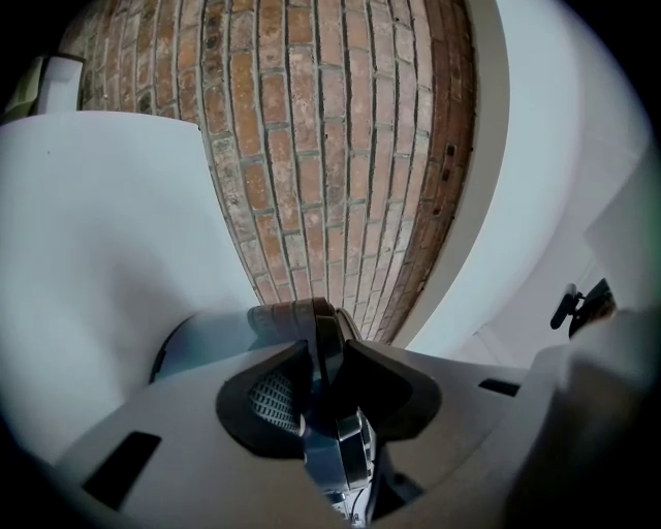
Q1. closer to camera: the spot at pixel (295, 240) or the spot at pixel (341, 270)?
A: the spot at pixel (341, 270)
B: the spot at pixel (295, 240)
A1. B

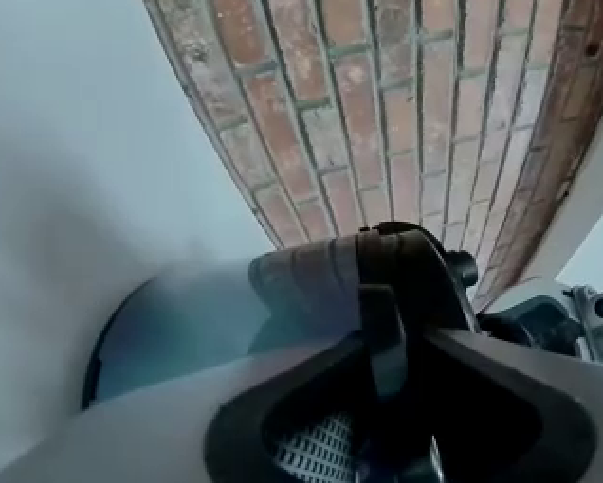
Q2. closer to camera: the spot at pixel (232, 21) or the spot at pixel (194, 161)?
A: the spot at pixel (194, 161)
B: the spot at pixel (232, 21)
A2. B

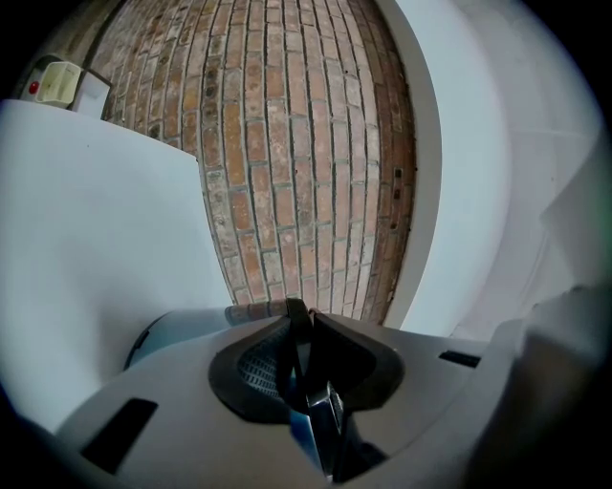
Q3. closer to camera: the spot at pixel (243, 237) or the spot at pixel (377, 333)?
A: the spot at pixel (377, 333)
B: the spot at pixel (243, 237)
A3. A

